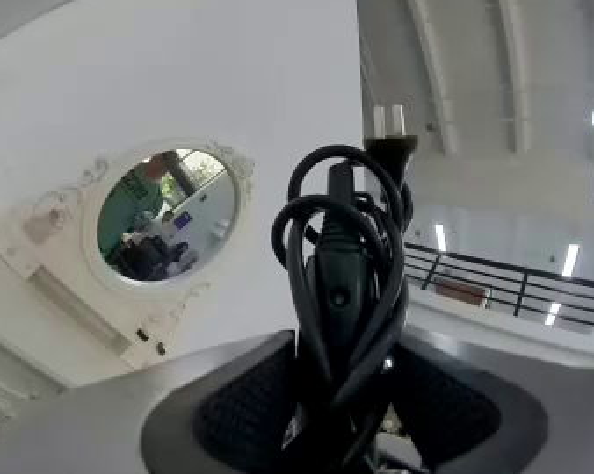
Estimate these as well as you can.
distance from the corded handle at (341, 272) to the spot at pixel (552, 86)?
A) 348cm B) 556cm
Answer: B
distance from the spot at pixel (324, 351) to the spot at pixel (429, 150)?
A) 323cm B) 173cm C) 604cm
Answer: C
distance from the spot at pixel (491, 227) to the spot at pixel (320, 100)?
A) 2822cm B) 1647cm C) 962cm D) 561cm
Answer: D
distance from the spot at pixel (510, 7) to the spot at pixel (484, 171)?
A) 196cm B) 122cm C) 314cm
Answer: C
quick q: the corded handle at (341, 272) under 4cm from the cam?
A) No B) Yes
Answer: A
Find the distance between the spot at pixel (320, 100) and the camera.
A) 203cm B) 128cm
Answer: B
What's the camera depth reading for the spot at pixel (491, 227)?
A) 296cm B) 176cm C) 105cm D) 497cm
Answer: D
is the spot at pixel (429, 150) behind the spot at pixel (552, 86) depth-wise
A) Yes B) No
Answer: A
